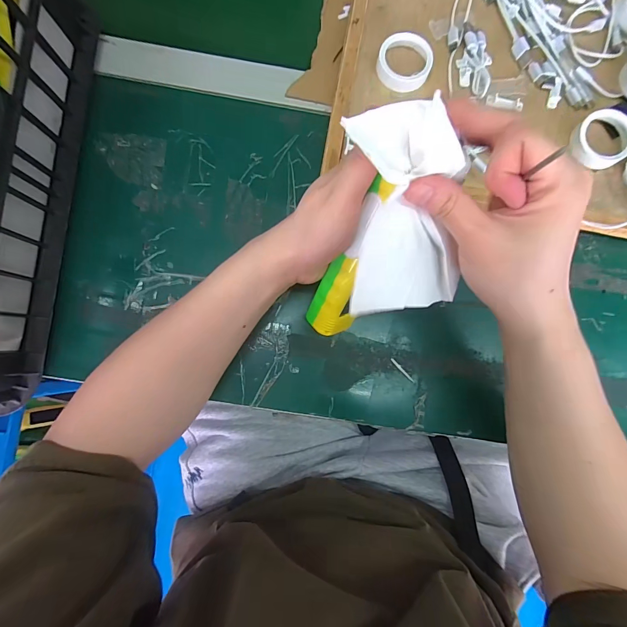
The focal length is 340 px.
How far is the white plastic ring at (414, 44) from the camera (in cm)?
33.9
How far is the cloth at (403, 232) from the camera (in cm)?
20.5
